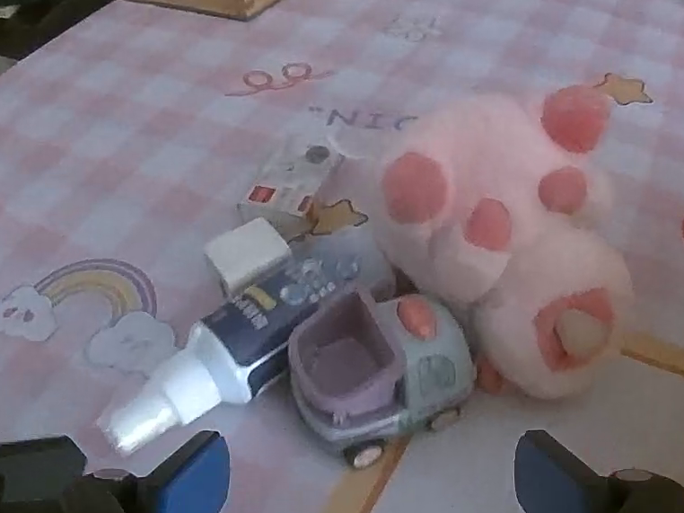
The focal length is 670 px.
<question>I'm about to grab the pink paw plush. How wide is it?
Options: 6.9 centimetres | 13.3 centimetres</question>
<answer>6.9 centimetres</answer>
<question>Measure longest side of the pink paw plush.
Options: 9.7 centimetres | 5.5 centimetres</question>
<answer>9.7 centimetres</answer>
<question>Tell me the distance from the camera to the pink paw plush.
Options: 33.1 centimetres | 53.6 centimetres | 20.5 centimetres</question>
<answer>20.5 centimetres</answer>
